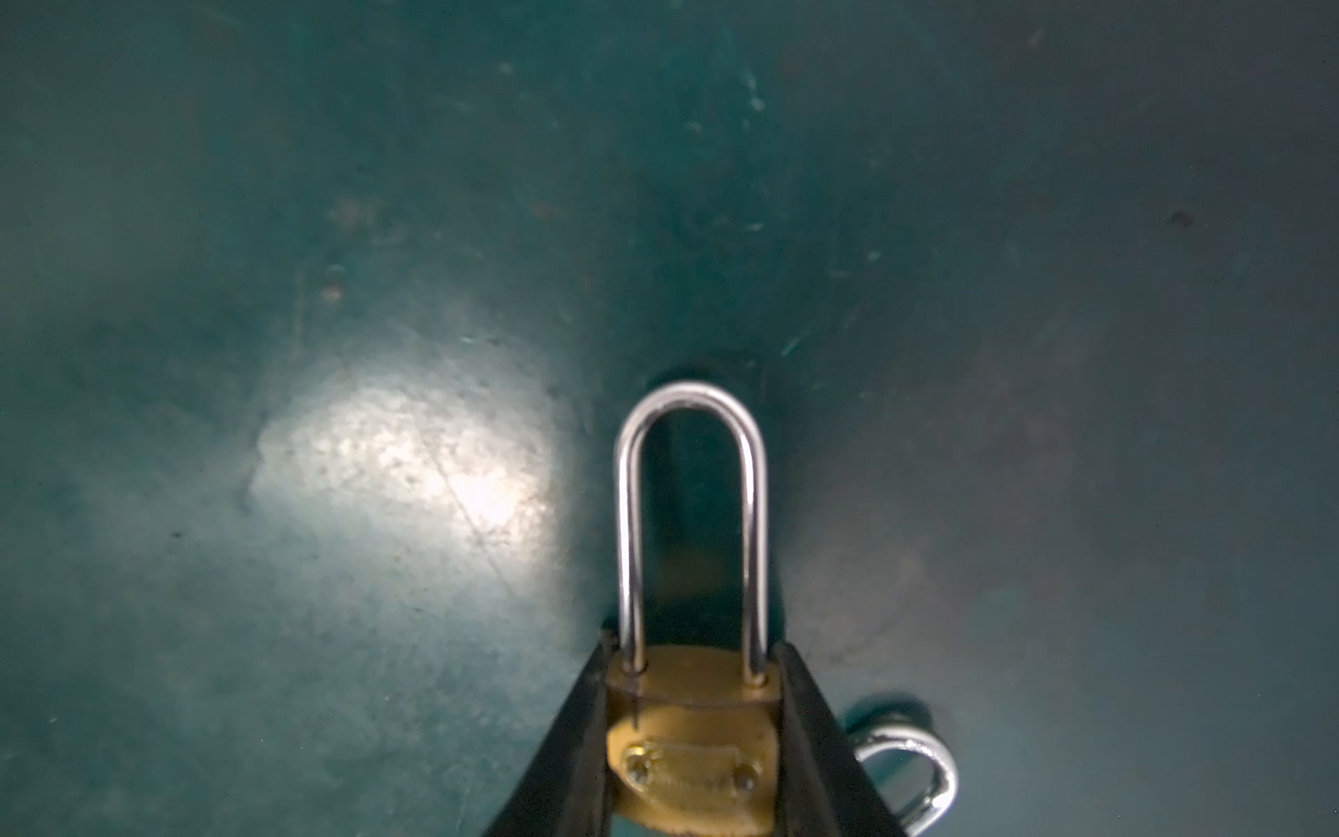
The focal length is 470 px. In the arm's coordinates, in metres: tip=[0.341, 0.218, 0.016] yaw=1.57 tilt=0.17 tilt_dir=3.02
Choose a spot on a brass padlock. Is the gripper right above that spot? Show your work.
Brass padlock: at (688, 755)
Where the gripper would land: (689, 672)
Offset right in the picture ≈ 0.000 m
Offset up in the picture ≈ 0.002 m
Picture right, in the arm's axes = (cos(yaw), sin(yaw)) = (cos(1.57), sin(1.57)) = (0.001, 1.000)
Picture up, in the arm's axes = (-sin(yaw), cos(yaw)) = (-1.000, 0.001)
Move = offset right * picture right + offset up * picture up = 0.000 * (0.001, 1.000) + 0.002 * (-1.000, 0.001) = (-0.002, 0.000) m
Goal = tip + move = (0.341, 0.218) + (-0.002, 0.000) = (0.339, 0.218) m
Length of the move = sqrt((-0.002)^2 + 0.000^2) = 0.002 m
Lined up (within 0.02 m)? 0.002 < 0.02, so yes
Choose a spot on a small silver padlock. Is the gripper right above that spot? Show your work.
Small silver padlock: at (911, 768)
Where the gripper would land: (689, 672)
Offset right in the picture ≈ 0.053 m
Offset up in the picture ≈ -0.034 m
Picture right, in the arm's axes = (cos(yaw), sin(yaw)) = (cos(1.57), sin(1.57)) = (0.001, 1.000)
Picture up, in the arm's axes = (-sin(yaw), cos(yaw)) = (-1.000, 0.001)
Move = offset right * picture right + offset up * picture up = 0.053 * (0.001, 1.000) + (-0.034) * (-1.000, 0.001) = (0.034, 0.053) m
Goal = tip + move = (0.341, 0.218) + (0.034, 0.053) = (0.375, 0.271) m
Length of the move = sqrt(0.034^2 + 0.053^2) = 0.063 m
Lined up (within 0.02 m)? 0.063 >= 0.02, so no
